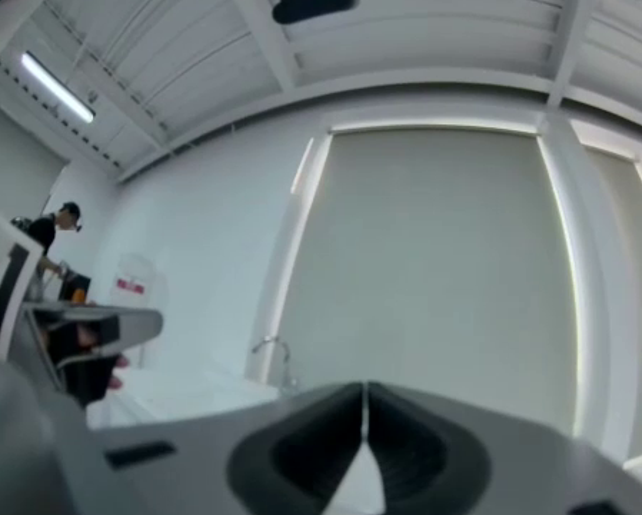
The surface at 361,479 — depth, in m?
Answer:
0.536
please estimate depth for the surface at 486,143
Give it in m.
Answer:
1.055
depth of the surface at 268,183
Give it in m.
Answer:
1.355
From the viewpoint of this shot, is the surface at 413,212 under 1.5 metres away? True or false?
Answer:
true
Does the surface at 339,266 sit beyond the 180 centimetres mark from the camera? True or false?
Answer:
false
